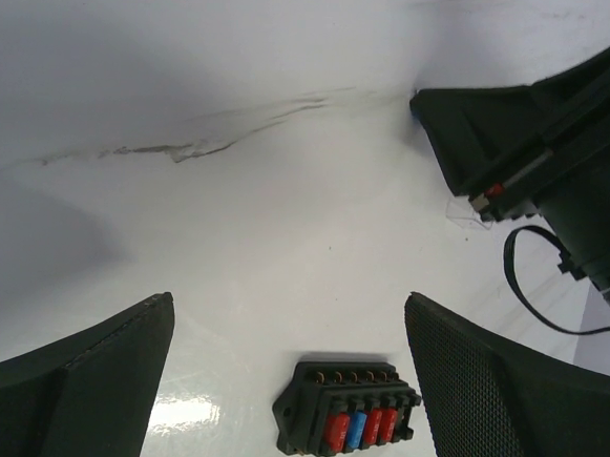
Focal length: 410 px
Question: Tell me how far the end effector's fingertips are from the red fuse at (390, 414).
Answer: 14.3 cm.

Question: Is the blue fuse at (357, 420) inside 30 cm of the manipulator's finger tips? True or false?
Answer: True.

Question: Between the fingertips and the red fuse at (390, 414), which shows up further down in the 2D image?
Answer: The red fuse at (390, 414).

